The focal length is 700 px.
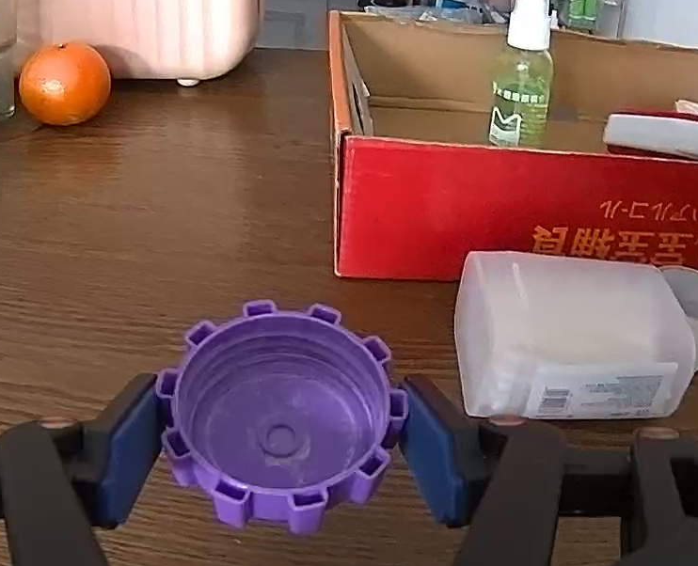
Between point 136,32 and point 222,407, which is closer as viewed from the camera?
point 222,407

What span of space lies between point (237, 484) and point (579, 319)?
0.513ft

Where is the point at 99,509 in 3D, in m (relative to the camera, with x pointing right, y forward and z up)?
(-0.037, 0.099, -0.035)

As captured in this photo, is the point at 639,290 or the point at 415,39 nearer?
the point at 639,290

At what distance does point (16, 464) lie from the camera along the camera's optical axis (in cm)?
8.7

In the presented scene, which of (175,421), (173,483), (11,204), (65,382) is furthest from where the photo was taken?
(11,204)

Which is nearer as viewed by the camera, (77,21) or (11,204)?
(11,204)

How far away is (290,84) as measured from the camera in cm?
53.1

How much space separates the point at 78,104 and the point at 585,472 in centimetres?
42.3

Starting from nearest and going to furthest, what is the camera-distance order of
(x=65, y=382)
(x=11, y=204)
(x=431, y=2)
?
1. (x=65, y=382)
2. (x=11, y=204)
3. (x=431, y=2)

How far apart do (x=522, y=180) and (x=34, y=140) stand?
0.318 metres

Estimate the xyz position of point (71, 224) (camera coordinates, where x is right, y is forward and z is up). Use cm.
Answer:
(-14.4, 34.6, 2.9)

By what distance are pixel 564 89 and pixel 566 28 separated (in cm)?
159.4

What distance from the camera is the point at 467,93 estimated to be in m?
0.500

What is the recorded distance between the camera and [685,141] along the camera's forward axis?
0.344 m

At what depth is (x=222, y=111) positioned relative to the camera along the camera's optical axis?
0.481 m

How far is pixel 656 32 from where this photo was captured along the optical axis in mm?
1702

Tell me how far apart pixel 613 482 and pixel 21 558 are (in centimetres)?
8.1

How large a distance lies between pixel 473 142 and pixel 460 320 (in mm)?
226

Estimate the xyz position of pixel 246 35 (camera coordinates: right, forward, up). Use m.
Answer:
(-0.074, 0.495, 0.183)

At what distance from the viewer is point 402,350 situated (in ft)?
0.936

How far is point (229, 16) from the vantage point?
479 millimetres

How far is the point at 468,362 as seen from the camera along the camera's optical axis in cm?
25.5
